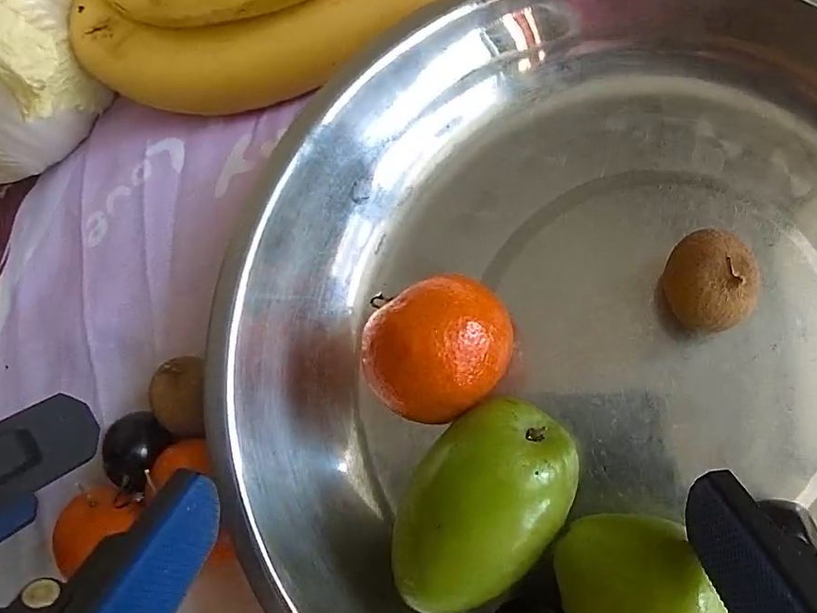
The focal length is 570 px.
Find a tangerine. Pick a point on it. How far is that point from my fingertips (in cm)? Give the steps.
Where the fingertips would meet: at (452, 462), depth ≈ 12.9 cm
Tangerine: at (439, 346), depth ≈ 12.6 cm
Ahead = object depth − fingertip depth = 12.6 − 12.9 = -0.3 cm
Right of the fingertips ≈ -0.3 cm
Down from the fingertips ≈ -2.8 cm
Straight-line distance = √(ahead² + right² + down²) = √((-0.3)² + (-0.3)² + (-2.8)²) = 2.8 cm
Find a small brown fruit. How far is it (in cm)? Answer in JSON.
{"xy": [710, 279], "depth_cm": 12.4}
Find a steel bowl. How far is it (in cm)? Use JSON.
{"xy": [536, 138], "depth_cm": 16.6}
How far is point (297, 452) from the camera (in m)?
0.144
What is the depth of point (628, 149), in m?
0.159
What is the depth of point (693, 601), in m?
0.098
